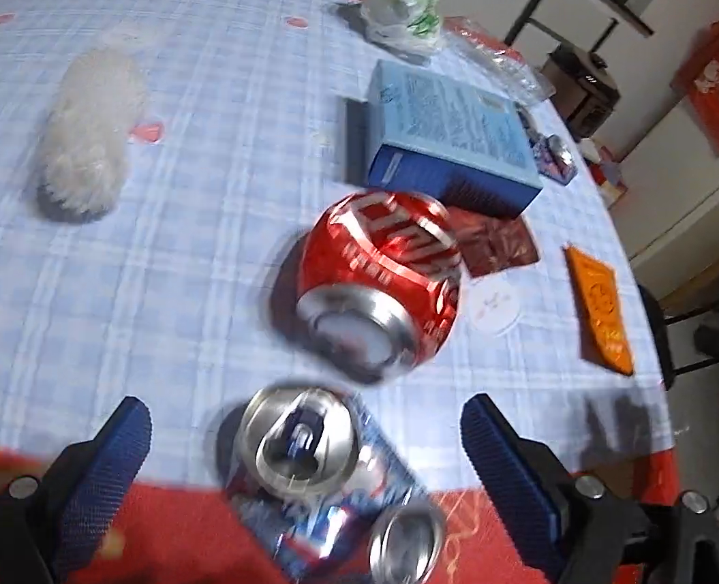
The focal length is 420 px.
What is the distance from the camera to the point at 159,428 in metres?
0.182

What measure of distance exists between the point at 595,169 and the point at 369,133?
1654 mm

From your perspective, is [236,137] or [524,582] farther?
[236,137]

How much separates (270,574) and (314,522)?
0.036 metres

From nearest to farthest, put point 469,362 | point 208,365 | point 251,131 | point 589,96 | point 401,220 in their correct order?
point 208,365
point 401,220
point 469,362
point 251,131
point 589,96

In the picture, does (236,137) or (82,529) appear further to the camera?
(236,137)

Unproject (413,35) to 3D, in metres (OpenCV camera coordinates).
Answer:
(0.070, -0.293, 0.418)

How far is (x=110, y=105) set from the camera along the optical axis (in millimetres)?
186

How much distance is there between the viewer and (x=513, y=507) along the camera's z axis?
0.081m

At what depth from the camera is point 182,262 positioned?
0.744 feet

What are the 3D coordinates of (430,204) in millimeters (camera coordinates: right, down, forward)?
(43, -53, 248)

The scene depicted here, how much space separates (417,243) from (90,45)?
35.0cm

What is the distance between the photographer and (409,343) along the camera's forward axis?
0.204 metres

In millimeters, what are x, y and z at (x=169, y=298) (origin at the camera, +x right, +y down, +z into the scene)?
(-104, 3, 214)

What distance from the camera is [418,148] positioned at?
0.270 m

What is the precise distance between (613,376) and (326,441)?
11.10 inches

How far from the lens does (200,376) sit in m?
0.202

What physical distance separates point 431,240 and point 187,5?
38.8 cm

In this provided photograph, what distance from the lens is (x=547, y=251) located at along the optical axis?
358 mm

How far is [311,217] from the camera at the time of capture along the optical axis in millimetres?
276

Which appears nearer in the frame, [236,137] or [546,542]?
[546,542]

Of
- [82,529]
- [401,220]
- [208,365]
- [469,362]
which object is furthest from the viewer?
[469,362]

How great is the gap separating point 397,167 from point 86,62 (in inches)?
8.93
